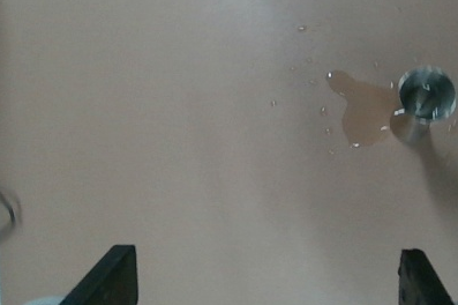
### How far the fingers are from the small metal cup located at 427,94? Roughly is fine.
27 centimeters

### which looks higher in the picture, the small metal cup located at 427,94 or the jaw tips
the small metal cup located at 427,94

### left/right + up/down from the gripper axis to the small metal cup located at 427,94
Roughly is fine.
13 centimeters right, 5 centimeters up

